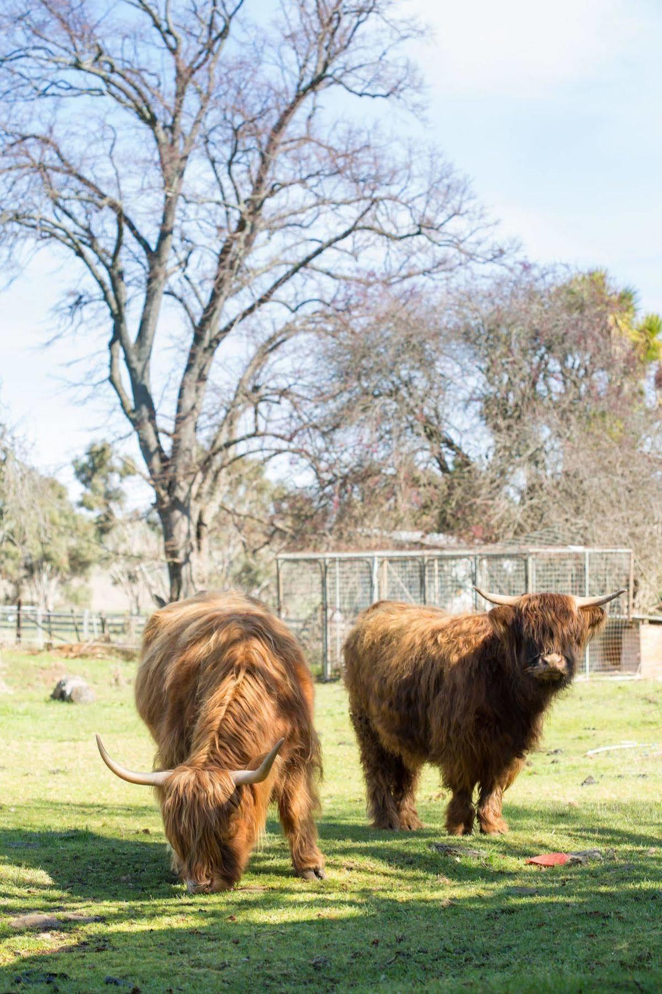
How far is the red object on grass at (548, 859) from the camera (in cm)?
651.2
